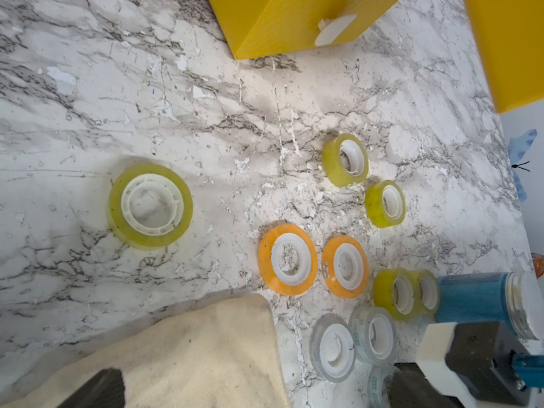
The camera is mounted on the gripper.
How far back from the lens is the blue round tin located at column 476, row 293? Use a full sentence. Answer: The blue round tin located at column 476, row 293 is at a depth of 30.9 centimeters.
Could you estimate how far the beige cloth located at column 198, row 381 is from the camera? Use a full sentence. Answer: The depth of the beige cloth located at column 198, row 381 is 16.7 centimeters.
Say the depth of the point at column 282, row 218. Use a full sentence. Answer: In this image, the depth of the point at column 282, row 218 is roughly 24.5 centimeters.
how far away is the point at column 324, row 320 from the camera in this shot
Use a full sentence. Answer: From the viewpoint of this photo, the point at column 324, row 320 is 24.1 centimeters away.
